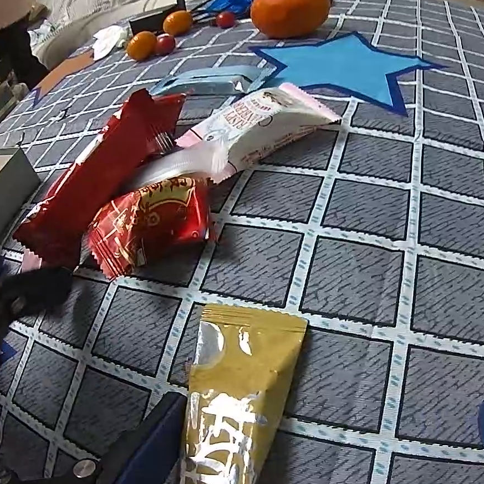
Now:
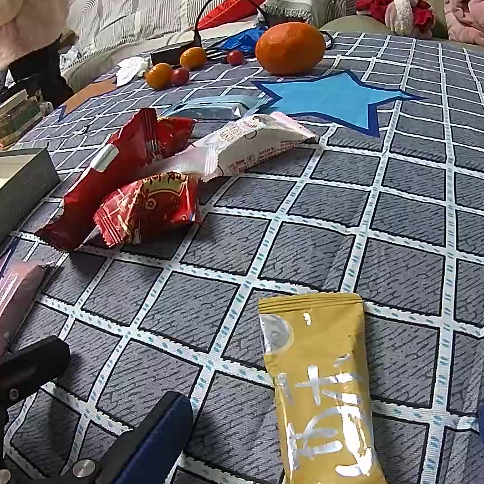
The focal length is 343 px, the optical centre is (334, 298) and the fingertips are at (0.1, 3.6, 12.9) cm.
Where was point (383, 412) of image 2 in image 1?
[450, 456]
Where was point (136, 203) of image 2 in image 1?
[135, 223]
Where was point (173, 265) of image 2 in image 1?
[193, 294]
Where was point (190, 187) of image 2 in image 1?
[199, 194]
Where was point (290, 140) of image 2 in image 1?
[311, 124]
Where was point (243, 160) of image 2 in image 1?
[257, 151]
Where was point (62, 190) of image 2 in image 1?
[44, 193]
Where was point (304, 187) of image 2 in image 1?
[334, 185]
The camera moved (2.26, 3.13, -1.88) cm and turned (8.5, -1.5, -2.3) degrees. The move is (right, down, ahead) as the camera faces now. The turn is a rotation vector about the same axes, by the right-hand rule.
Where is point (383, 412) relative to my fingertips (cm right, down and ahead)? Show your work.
Same point in image 1: (450, 456)
Lens distortion: too large to triangulate
Estimated depth ~ 11.0 cm
Right of the camera ~ 1.7 cm
Down from the camera ~ 3.8 cm
Offset = (right, down, depth) - fingertips = (1.7, 3.8, 11.0) - (0.1, 3.6, 12.9) = (1.6, 0.2, -1.9) cm
Would the fingertips close on that exact spot? yes
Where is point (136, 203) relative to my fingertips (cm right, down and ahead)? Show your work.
Same point in image 1: (135, 223)
Lens distortion: too large to triangulate
Estimated depth ~ 13.8 cm
Right of the camera ~ -9.4 cm
Down from the camera ~ -4.5 cm
Offset = (right, down, depth) - fingertips = (-9.4, -4.5, 13.8) - (0.1, 3.6, 12.9) = (-9.5, -8.1, 0.9) cm
Would the fingertips close on that exact spot? no
